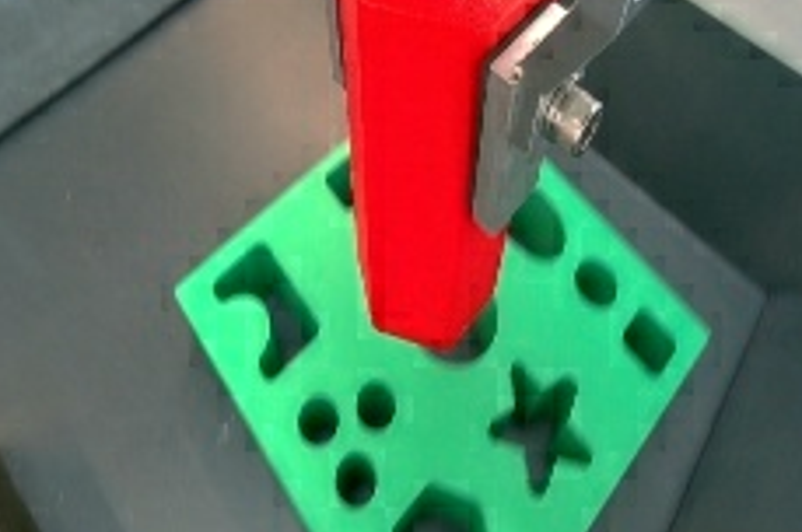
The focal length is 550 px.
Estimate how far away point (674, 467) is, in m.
0.34
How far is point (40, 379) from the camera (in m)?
0.35
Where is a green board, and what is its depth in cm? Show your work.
Position in the image: (376, 442)
Edges: (298, 511), (614, 234)
Apparent size = sqrt((614 - 298)**2 + (511 - 234)**2) = 420 px
Actual size ~ 23.0 cm
Distance = focal length * actual size / apparent size = 550 * 23.0 / 420 = 30.1 cm
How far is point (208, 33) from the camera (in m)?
0.48
